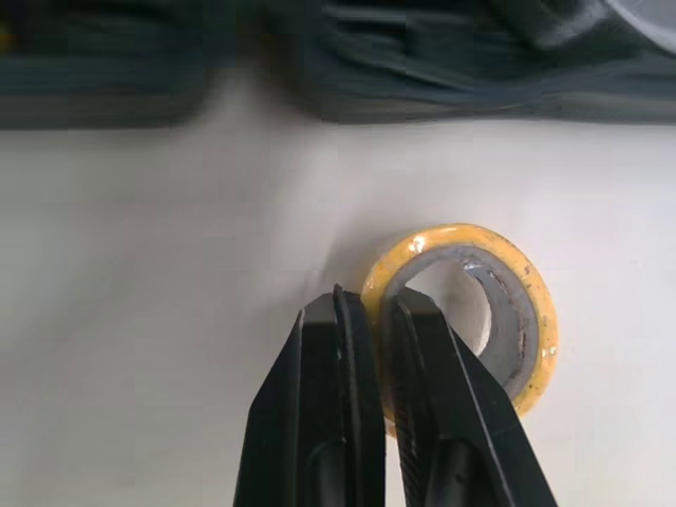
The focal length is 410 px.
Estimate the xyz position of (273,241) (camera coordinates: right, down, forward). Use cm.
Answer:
(-1.7, -0.2, 10.8)

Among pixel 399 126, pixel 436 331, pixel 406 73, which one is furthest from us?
pixel 399 126

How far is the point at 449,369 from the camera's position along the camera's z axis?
0.218 feet

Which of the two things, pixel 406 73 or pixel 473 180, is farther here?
pixel 473 180

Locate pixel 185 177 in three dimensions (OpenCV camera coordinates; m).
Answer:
(-0.038, -0.018, 0.101)

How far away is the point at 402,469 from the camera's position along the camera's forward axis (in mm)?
71

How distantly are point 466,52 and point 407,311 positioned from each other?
67mm

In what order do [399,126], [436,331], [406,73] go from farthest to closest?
[399,126], [406,73], [436,331]

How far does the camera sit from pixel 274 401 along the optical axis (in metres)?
0.063

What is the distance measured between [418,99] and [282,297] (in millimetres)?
58

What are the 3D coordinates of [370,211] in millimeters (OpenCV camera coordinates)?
(8, -11, 113)

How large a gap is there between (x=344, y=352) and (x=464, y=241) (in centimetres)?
4.1

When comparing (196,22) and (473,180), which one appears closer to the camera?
(196,22)

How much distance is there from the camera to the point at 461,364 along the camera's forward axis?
0.223ft

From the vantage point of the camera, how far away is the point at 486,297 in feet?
0.373

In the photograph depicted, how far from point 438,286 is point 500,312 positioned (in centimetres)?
1.6

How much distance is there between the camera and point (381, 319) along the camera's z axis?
0.292ft

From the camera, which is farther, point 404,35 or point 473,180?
point 473,180

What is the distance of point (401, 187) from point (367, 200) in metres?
0.011

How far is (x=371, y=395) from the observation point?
0.064m

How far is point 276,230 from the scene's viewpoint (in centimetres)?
10.8

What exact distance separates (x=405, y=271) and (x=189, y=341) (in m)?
0.055

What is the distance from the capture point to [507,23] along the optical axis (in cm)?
10.6
